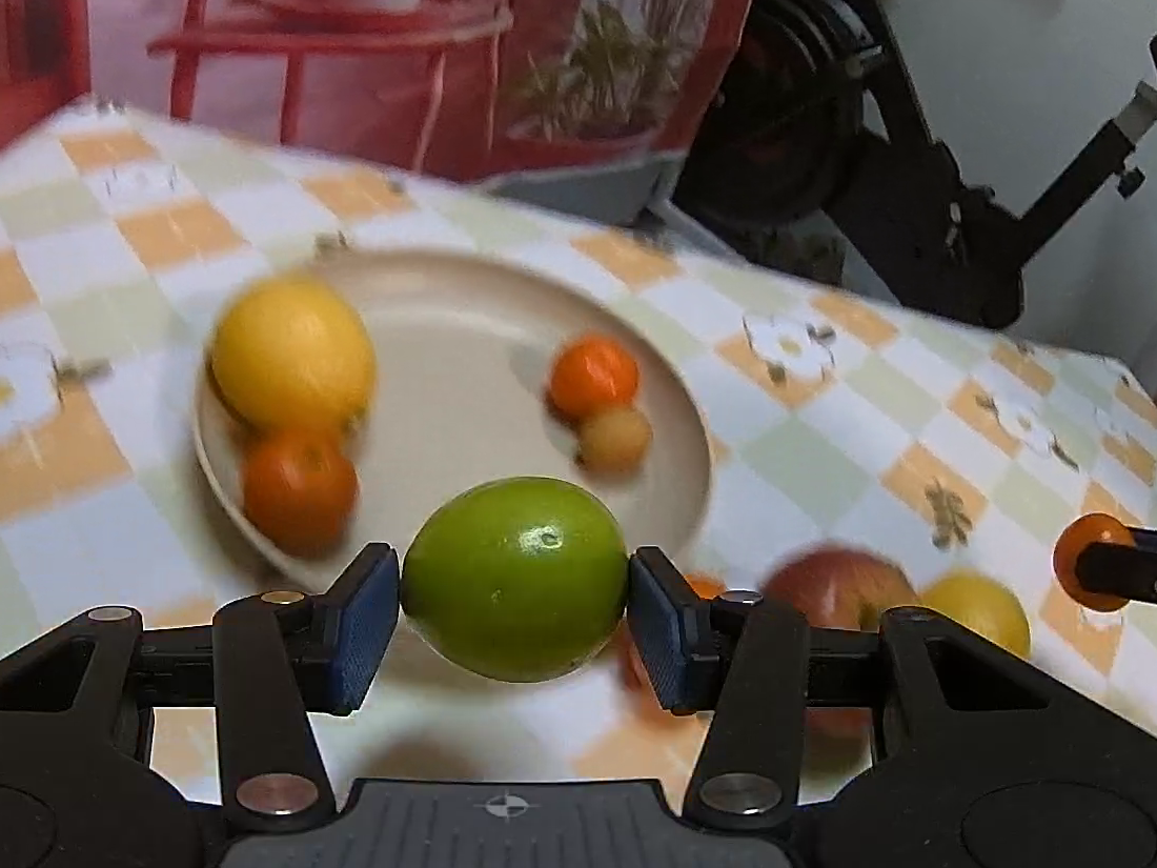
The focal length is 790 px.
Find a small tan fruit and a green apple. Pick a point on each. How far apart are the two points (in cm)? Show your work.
Small tan fruit: at (614, 440), depth ≈ 30.1 cm
Green apple: at (514, 577), depth ≈ 14.0 cm
Offset in the image plane ≈ 4.1 cm
Depth offset = 30.1 − 14.0 = 16.1 cm
Total distance = √(offset in the image plane² + depth offset²) = √(4.1² + 16.1²) = 16.6 cm
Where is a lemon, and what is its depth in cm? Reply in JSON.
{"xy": [293, 356], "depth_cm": 25.6}
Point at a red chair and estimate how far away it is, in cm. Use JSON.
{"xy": [328, 41], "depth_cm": 77.5}
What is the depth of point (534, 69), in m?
1.01
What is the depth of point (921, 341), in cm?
48.1
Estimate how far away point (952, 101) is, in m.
1.29
